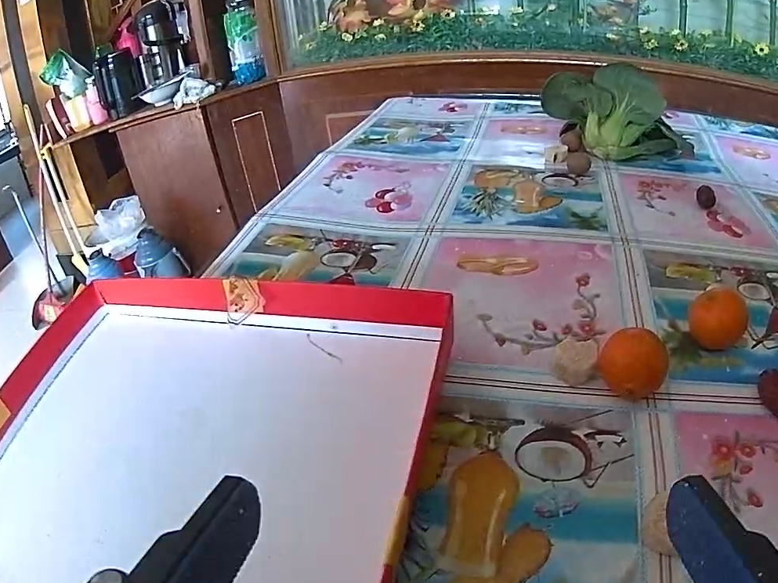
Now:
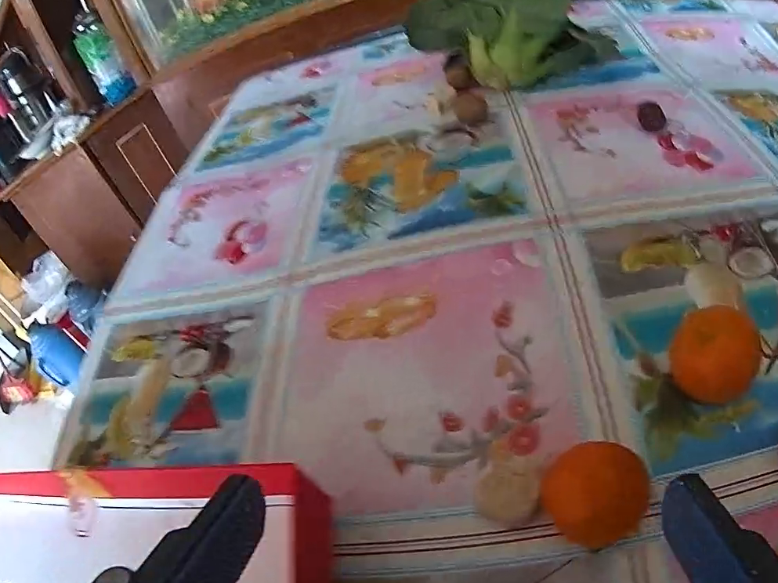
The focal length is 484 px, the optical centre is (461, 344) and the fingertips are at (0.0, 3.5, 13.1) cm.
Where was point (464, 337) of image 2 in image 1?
[554, 285]
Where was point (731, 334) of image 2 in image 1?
[729, 302]
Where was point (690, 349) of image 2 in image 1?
[700, 306]
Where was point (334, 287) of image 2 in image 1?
[463, 241]
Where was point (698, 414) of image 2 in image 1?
[702, 356]
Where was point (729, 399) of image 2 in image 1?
[723, 347]
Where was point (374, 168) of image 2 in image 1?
[500, 183]
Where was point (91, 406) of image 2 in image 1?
[237, 267]
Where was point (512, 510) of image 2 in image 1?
[577, 364]
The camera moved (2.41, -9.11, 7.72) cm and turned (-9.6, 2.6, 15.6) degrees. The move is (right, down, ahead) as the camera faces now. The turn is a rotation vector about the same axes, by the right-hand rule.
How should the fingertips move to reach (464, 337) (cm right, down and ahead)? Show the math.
In image 1: (554, 285)
Lens distortion: small
With the camera's turn undone = (554, 285) rotated by (9.6, -2.6, -15.6) degrees = (504, 181)
Disparity in y = 181 - 337 = -156 px
Pixels from centre = 181 - 344 = -163 px
Depth = (focal length · move down - pixels from centre · move ahead) / disparity = (484 · (-9.11) - (-163) · 7.72) / (-156) = (-4409.24 - (-1258.36)) / (-156) = -3150.88 / (-156) = 20.2 cm
Right of the camera = (x - centre x) · depth / focal length = (464 - 461) · 20.2 / 484 = 0.1 cm
Down from the camera = (y - centre y) · depth / focal length = (337 - 344) · 20.2 / 484 = -0.3 cm
From the fingertips = (right, down, depth) - fingertips = (0.1, -0.3, 20.2) - (0.0, 3.5, 13.1) = (0.1, -3.8, 7.1) cm
Is that point where the fingertips would close? no
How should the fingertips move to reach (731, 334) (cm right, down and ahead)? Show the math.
In image 1: (729, 302)
Lens distortion: too large to triangulate
Depth ≈ 14.2 cm
Right of the camera ≈ 8.9 cm
Down from the camera ≈ -0.3 cm
From the fingertips = (right, down, depth) - fingertips = (8.9, -0.3, 14.2) - (0.0, 3.5, 13.1) = (8.9, -3.8, 1.1) cm
Is that point where the fingertips would close? no
